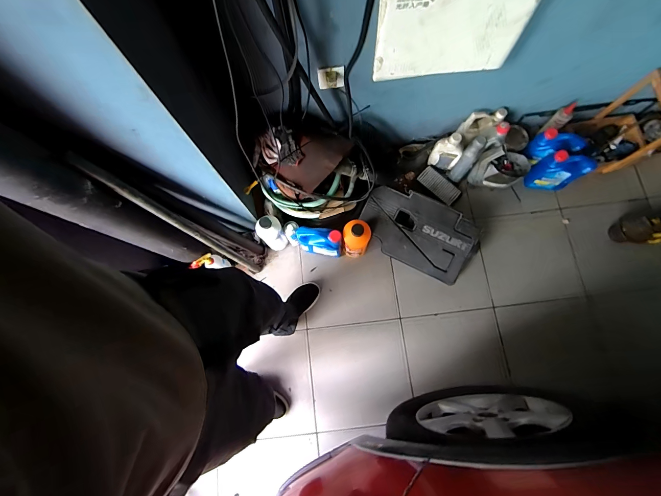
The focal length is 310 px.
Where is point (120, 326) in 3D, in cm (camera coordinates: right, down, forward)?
(-18.3, 6.8, 27.4)

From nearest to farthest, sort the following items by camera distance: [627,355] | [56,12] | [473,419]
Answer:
[56,12] < [473,419] < [627,355]

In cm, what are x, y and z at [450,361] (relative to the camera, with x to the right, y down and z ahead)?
(50.3, 47.5, 131.9)

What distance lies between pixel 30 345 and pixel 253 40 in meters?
0.839

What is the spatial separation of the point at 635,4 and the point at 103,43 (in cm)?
126.5

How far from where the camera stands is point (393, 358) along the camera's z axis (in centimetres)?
132.1

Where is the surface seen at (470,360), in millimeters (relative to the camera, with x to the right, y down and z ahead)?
(583, 469, 1307)

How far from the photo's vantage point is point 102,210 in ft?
2.531

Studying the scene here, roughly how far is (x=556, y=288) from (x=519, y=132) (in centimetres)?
67.2

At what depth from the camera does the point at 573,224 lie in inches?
53.48

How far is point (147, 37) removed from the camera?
80.0cm

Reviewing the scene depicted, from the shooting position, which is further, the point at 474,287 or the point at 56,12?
the point at 474,287

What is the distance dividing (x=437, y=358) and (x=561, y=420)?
0.494 meters

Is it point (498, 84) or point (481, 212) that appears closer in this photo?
point (498, 84)

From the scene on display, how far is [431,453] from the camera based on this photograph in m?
0.677

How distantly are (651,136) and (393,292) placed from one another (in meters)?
1.290

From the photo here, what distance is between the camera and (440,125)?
1.346 m

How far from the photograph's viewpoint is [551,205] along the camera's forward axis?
1.388 metres

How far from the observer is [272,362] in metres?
1.320

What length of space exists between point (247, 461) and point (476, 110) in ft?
5.862

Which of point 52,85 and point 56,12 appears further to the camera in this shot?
point 52,85

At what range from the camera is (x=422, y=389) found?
4.244ft

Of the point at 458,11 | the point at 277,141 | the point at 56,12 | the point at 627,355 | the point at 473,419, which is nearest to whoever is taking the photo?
the point at 56,12
